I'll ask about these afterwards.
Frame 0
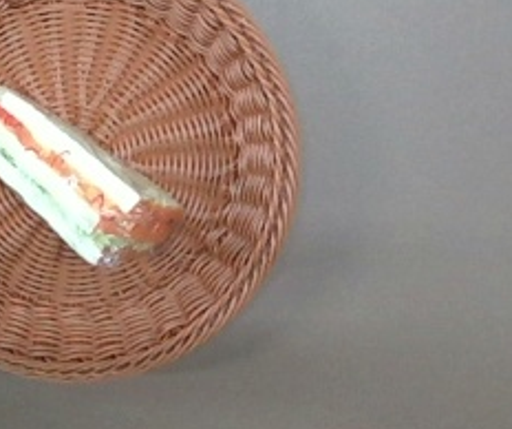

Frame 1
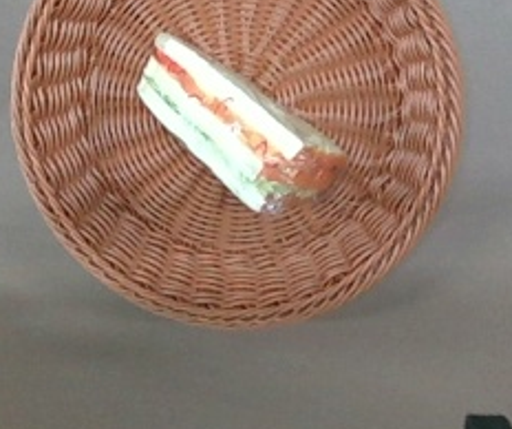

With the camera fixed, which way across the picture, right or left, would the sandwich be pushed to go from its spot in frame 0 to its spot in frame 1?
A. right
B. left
A
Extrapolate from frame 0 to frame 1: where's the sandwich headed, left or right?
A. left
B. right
B
